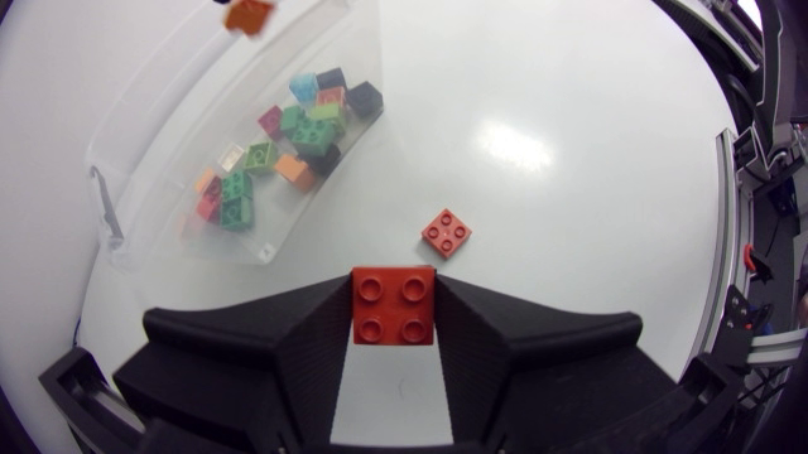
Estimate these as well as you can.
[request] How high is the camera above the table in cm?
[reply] 25.8 cm.
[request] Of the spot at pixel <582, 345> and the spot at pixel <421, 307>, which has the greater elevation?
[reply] The spot at pixel <582, 345>.
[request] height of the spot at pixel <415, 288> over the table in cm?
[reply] 15.2 cm.
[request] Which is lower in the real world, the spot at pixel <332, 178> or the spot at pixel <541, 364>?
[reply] The spot at pixel <332, 178>.
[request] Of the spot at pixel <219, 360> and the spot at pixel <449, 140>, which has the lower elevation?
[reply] The spot at pixel <449, 140>.
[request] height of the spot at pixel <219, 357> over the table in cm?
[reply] 21.9 cm.
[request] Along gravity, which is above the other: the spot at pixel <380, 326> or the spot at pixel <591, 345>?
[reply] The spot at pixel <591, 345>.
